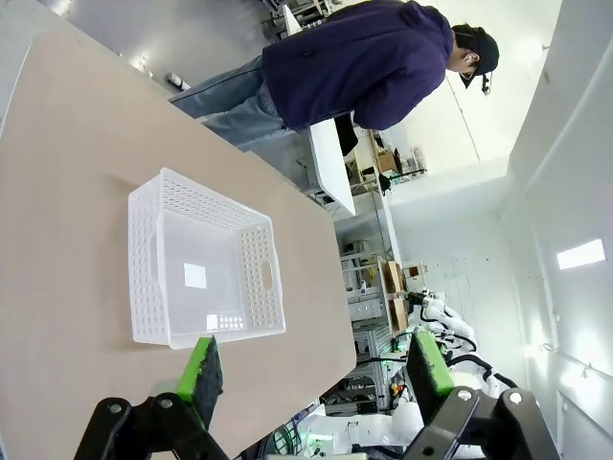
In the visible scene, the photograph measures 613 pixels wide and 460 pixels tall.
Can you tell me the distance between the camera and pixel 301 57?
1.057 metres

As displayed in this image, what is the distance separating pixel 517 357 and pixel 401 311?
2941 millimetres

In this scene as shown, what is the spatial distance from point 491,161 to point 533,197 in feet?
2.254

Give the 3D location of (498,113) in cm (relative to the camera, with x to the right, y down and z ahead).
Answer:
(231.3, -146.0, 355.8)

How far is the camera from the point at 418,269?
4.630 m

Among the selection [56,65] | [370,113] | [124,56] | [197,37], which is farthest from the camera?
[197,37]

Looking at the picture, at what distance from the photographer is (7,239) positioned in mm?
245

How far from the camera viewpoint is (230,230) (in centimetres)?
63.5

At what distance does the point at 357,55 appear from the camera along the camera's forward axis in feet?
3.221

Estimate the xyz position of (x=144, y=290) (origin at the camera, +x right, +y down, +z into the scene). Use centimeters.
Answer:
(-18.8, 6.5, 36.9)

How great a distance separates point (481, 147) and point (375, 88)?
11.231ft

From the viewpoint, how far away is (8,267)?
0.788 feet

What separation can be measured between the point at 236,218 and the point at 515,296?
4.750 metres

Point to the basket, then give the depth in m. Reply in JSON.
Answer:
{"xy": [143, 260], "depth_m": 0.378}

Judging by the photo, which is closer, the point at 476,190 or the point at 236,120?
the point at 236,120

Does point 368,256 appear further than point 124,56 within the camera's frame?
Yes

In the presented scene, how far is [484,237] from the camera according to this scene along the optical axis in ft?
14.324

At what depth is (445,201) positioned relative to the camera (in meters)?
4.266
